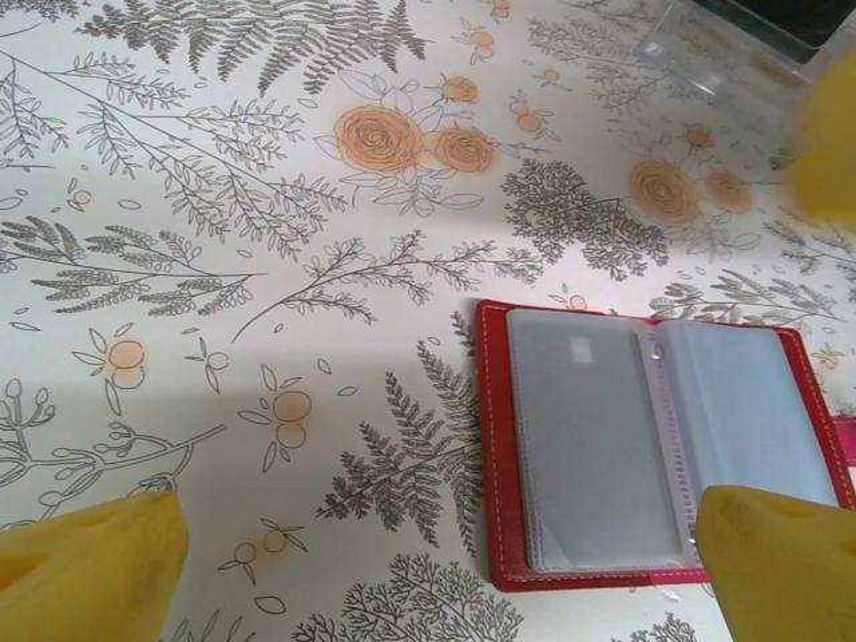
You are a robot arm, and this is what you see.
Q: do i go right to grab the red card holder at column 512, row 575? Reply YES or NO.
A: YES
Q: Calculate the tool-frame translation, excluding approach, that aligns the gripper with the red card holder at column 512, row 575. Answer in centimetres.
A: Right by 2.4cm, then down by 7.5cm
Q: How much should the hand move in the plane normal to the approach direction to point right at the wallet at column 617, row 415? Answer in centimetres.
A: Right by 6.7cm, then down by 4.5cm
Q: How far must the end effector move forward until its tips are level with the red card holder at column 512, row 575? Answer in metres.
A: 0.045m
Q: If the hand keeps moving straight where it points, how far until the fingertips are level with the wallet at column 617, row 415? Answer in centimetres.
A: 9.2cm
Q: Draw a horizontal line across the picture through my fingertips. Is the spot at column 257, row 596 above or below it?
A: Below
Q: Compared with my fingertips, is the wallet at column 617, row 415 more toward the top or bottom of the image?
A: Top
